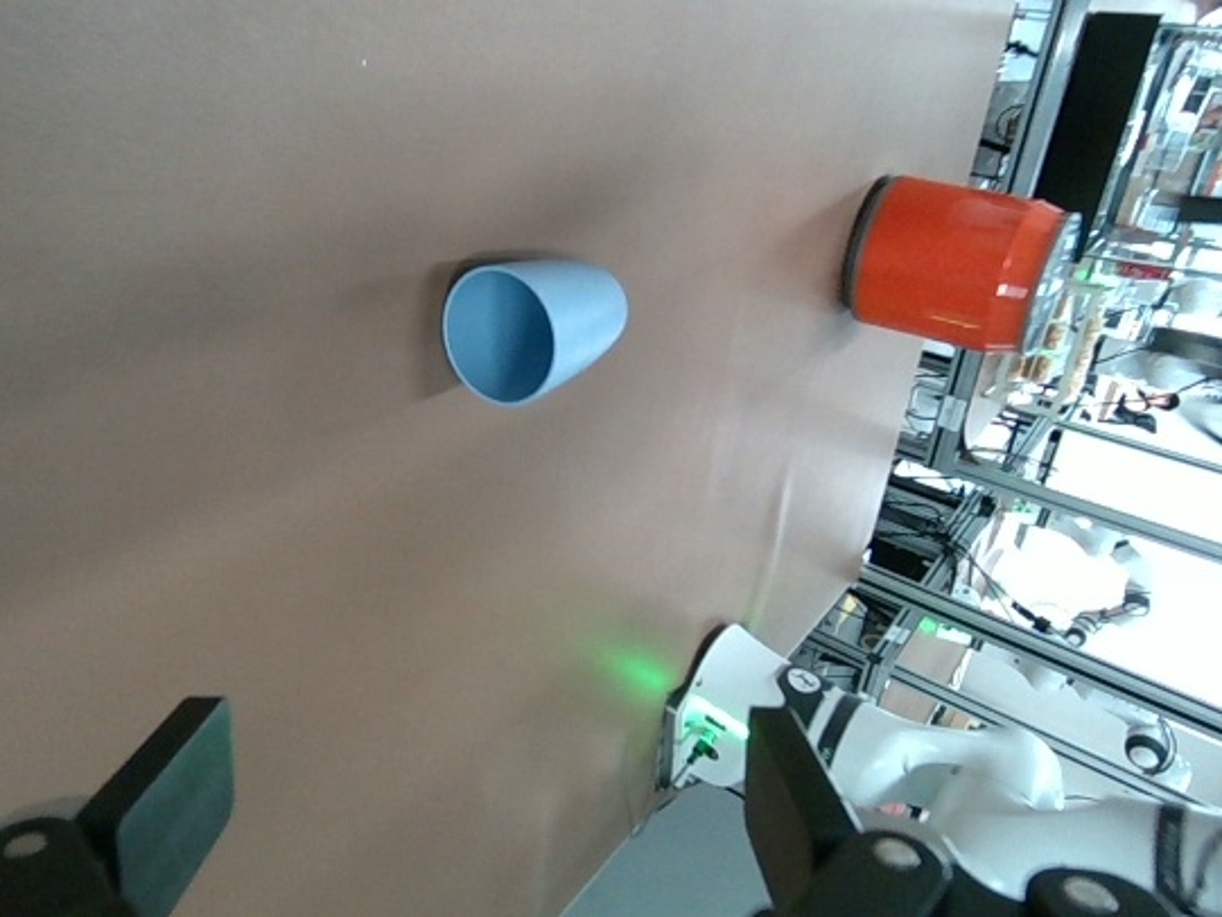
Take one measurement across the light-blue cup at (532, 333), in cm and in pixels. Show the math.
Actual size ~ 10.7 cm
Endpoints: (443, 333), (620, 333)
Size in the image = 620 - 443 = 177 px
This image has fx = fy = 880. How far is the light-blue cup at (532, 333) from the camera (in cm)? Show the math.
Distance from the camera = focal length * actual size / size in the image = 880 * 10.7 / 177 = 53.2 cm
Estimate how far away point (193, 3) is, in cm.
32.9
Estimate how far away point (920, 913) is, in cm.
10.0
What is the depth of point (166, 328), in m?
0.363
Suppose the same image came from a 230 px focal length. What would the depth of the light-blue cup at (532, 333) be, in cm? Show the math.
Distance from the camera = focal length * actual size / size in the image = 230 * 10.7 / 177 = 13.9 cm
